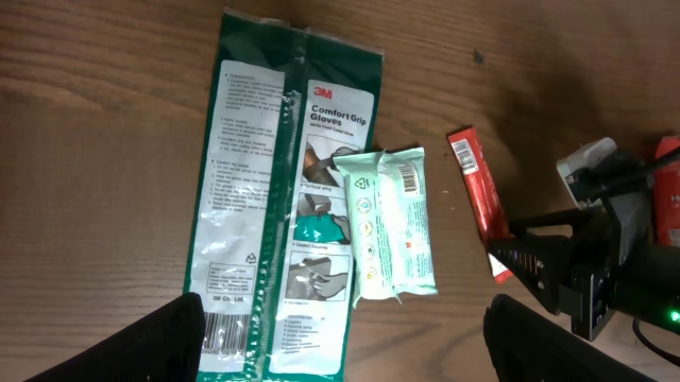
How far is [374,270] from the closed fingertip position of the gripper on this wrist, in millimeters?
193

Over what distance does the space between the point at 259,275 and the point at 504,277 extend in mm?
243

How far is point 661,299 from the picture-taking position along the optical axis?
219mm

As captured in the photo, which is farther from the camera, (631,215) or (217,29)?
(217,29)

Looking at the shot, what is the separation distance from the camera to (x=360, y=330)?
30.8cm

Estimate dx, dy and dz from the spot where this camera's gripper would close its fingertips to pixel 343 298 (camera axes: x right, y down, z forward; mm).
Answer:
(2, 56, 193)

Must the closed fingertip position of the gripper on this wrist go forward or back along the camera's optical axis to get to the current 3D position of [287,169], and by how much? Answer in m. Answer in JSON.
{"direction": "forward", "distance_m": 0.180}

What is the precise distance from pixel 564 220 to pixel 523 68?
6.46 inches

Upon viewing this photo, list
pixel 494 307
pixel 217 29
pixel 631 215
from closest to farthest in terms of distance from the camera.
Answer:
pixel 494 307
pixel 631 215
pixel 217 29

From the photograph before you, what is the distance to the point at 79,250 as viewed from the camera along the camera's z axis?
248 mm

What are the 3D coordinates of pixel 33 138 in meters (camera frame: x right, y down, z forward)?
(-0.217, -0.037, 0.240)

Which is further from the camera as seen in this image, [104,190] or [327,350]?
[327,350]

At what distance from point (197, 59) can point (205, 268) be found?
0.163 metres

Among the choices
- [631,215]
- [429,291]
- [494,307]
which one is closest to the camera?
[494,307]

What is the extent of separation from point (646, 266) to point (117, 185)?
1.235 ft

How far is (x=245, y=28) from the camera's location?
277 mm

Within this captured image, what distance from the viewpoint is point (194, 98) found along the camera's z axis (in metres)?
0.269

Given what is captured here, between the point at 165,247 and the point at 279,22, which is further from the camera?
the point at 279,22

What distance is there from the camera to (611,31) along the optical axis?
1.281ft

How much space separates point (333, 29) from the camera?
11.82 inches

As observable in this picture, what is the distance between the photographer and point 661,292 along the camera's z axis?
8.63 inches

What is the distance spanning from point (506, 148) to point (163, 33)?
326mm

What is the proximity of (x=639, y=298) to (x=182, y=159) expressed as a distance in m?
0.339

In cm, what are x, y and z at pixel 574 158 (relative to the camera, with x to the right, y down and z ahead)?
(15.8, -2.2, 23.4)

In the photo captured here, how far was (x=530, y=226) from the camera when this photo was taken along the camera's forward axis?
1.060 feet

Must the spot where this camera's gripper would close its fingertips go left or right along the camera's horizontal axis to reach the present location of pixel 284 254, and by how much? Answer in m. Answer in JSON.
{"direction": "left", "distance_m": 0.046}

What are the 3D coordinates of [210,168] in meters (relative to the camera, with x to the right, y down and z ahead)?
(-0.101, -0.018, 0.264)
